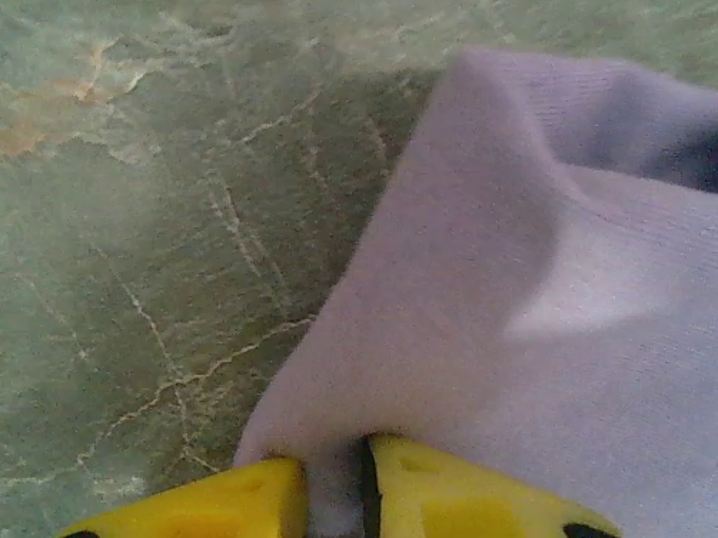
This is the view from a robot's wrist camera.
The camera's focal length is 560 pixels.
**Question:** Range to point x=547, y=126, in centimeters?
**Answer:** Roughly 9.5 cm from the viewpoint.

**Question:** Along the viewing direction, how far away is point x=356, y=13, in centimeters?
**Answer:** That's 7.7 cm.

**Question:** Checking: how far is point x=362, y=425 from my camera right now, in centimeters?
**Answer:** The camera is 9.4 cm from point x=362, y=425.

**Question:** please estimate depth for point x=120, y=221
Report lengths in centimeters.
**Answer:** About 7.8 cm from the camera.

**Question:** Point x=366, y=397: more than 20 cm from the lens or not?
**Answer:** No

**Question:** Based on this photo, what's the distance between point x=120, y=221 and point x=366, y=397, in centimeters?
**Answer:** 4.8 cm or so.

